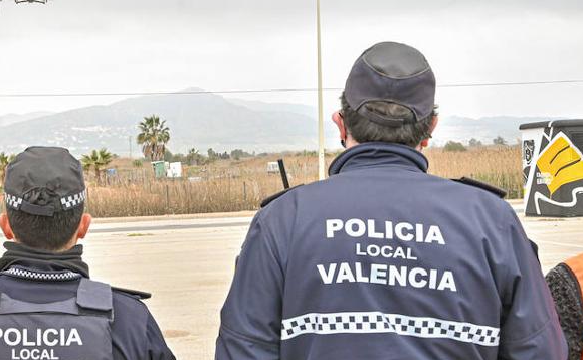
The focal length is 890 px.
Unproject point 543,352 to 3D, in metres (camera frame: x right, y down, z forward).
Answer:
(0.69, 0.47, 2.59)

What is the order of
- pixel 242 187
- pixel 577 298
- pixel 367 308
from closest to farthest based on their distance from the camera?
pixel 367 308 < pixel 577 298 < pixel 242 187

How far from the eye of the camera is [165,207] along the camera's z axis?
33.3 meters

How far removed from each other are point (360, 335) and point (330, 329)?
82 millimetres

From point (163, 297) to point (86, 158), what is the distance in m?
45.7

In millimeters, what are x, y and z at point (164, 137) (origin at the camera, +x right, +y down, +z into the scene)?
(-10788, -3609, 74736)

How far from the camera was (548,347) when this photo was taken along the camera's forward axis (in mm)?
2596

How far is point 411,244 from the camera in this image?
8.09 ft

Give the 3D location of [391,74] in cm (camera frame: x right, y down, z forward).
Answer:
(29, -31, 266)

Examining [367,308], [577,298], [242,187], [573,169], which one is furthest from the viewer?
[242,187]

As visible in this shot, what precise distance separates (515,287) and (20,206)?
1.47m

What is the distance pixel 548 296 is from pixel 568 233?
18.9 m

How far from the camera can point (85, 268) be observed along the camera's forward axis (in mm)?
2746

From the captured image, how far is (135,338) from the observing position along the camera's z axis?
2667 millimetres

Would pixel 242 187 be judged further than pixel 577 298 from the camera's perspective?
Yes

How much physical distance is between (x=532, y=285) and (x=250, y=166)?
63727 mm

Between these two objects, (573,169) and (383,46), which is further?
(573,169)

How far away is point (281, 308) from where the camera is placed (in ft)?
8.43

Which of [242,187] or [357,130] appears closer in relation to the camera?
[357,130]

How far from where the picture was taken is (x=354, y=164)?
263cm

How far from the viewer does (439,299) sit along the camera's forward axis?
2.47 meters

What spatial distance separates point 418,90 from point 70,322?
48.4 inches

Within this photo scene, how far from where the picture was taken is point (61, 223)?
8.92ft
